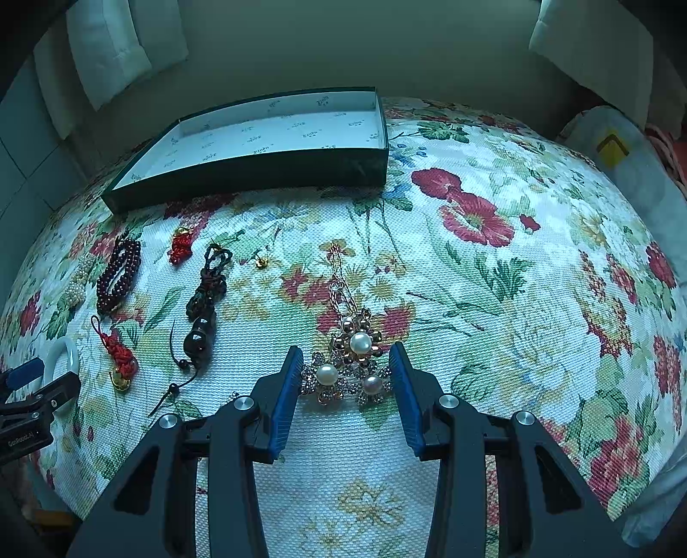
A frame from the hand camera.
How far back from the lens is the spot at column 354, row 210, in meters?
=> 0.189 meters
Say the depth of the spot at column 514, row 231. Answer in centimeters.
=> 17.4 centimeters
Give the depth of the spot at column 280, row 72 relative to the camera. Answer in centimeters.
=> 40.9 centimeters
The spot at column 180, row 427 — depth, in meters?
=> 0.062 meters
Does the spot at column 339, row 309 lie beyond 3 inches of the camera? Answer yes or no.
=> yes
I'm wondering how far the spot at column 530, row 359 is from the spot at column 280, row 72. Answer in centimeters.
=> 62.5 centimeters
